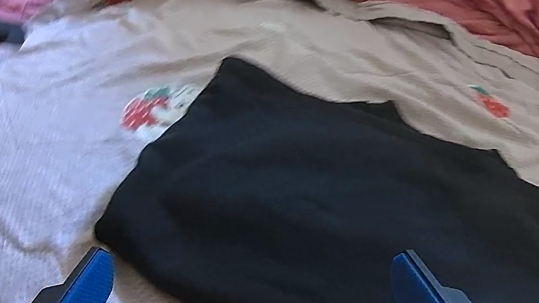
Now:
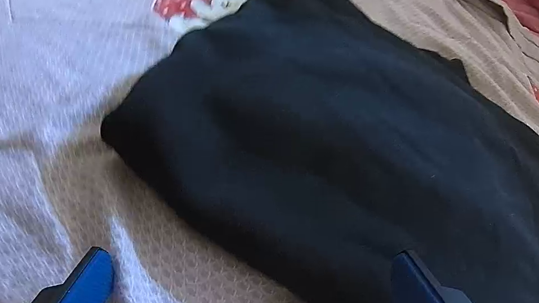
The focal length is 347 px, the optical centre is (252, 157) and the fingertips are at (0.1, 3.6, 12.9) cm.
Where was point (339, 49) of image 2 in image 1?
[261, 134]
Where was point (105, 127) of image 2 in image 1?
[97, 229]
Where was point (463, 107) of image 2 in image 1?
[382, 152]
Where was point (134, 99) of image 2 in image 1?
[114, 205]
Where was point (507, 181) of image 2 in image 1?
[430, 207]
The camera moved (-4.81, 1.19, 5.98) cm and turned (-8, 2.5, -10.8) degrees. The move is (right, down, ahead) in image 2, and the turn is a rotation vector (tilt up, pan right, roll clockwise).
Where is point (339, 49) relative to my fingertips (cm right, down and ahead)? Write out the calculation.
Match in image 1: (261, 134)
Lens distortion: small
Corrected for the turn = (261, 134) rotated by (8, -2.5, 10.8) degrees = (255, 86)
Disparity in x = 255 - 339 = -84 px
Pixels from centre = 255 - 252 = 3 px
Depth = (focal length × move right - pixels from centre × move ahead) / disparity = (347 × (-4.81) - 3 × 5.98) / (-84) = (-1669.07 - 17.94) / (-84) = -1687.01 / (-84) = 20.1 cm
Right of the camera ≈ 5.4 cm
Down from the camera ≈ -6.6 cm
Offset = (right, down, depth) - fingertips = (5.4, -6.6, 20.1) - (0.1, 3.6, 12.9) = (5.3, -10.2, 7.2) cm
Between the fingers? no
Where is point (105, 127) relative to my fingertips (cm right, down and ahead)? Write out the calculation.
Match in image 1: (97, 229)
Lens distortion: too large to triangulate
Depth by eye ≈ 13.3 cm
Right of the camera ≈ -6.0 cm
Down from the camera ≈ -1.2 cm
Offset = (right, down, depth) - fingertips = (-6.0, -1.2, 13.3) - (0.1, 3.6, 12.9) = (-6.1, -4.8, 0.4) cm
Between the fingers? no
